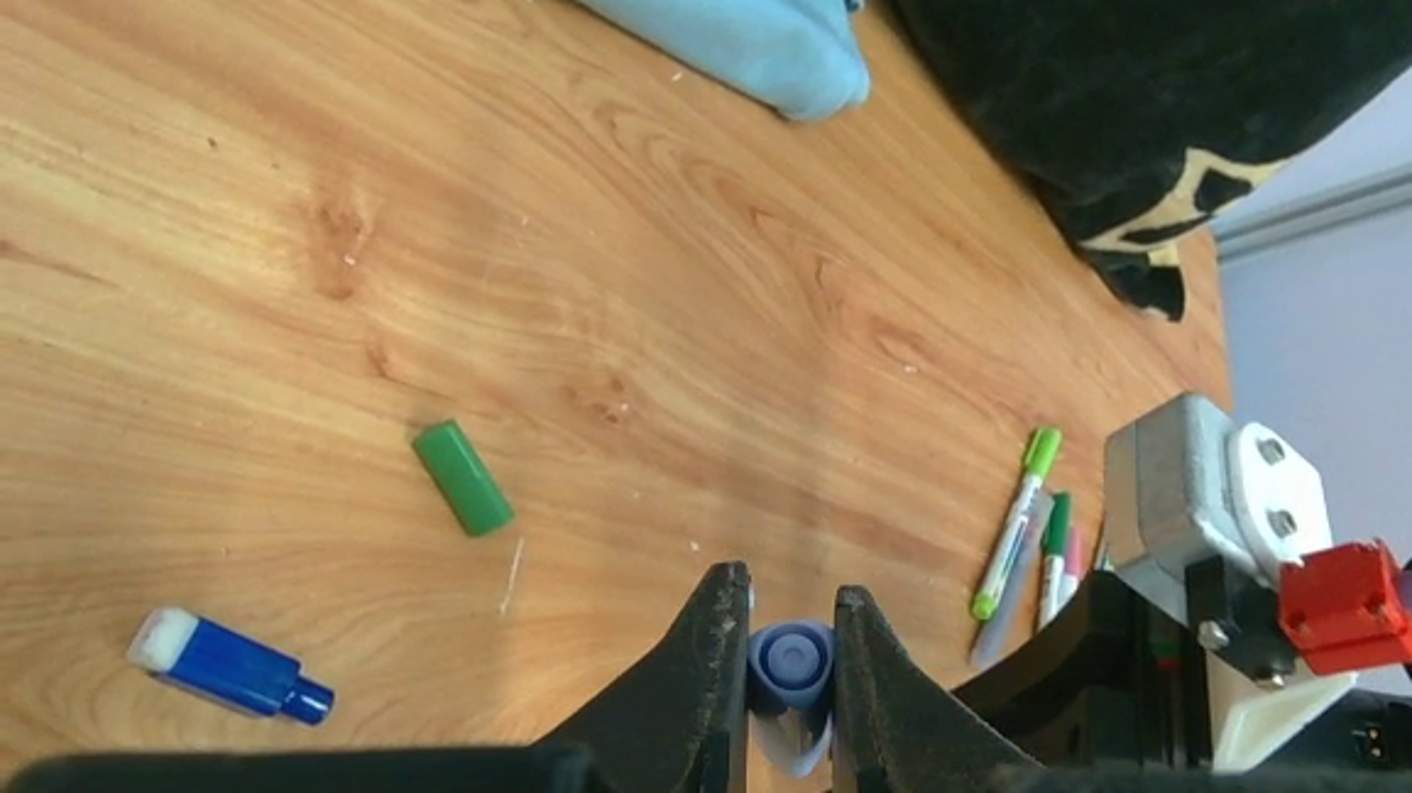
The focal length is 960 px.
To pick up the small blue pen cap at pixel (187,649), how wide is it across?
about 0.013 m
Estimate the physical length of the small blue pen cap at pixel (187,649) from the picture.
about 0.039 m
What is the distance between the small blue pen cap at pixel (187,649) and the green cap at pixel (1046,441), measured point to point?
about 0.428 m
